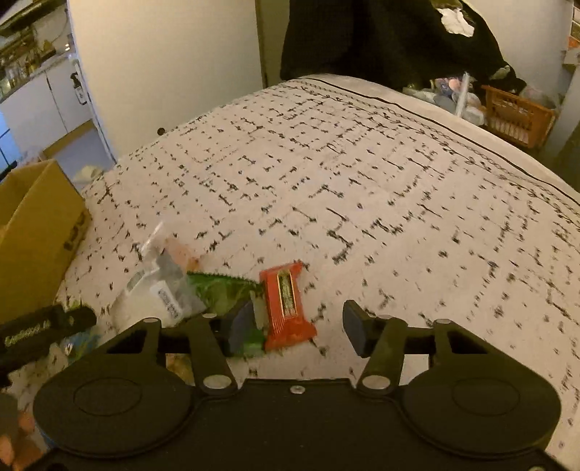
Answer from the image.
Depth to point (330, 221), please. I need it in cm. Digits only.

22

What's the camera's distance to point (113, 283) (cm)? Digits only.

20

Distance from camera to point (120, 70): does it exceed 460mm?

Yep.

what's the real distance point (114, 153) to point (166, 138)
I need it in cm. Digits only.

97

